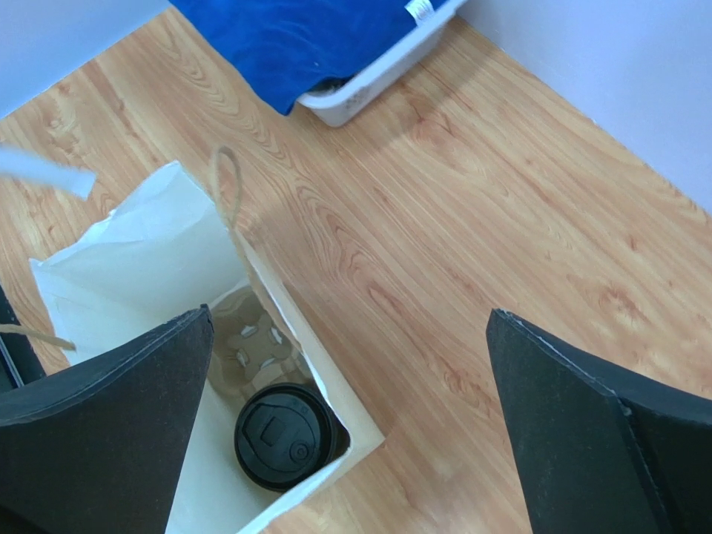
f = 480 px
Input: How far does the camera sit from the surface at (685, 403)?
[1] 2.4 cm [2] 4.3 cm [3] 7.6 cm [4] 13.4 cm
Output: [3] 7.6 cm
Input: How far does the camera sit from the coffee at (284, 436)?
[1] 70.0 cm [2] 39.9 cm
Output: [2] 39.9 cm
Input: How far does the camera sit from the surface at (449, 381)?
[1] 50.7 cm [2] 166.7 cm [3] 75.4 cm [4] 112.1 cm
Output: [1] 50.7 cm
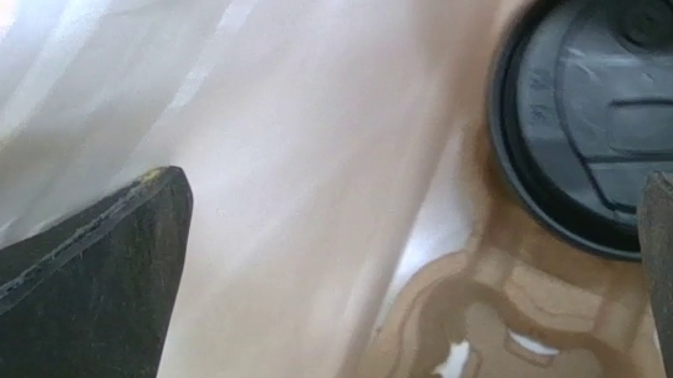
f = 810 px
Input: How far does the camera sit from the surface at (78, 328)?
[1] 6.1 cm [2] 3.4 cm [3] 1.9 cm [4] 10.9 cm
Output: [4] 10.9 cm
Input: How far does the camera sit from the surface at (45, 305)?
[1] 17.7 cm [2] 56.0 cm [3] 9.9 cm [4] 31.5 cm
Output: [3] 9.9 cm
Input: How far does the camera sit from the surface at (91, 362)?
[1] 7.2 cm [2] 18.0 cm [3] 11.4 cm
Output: [3] 11.4 cm
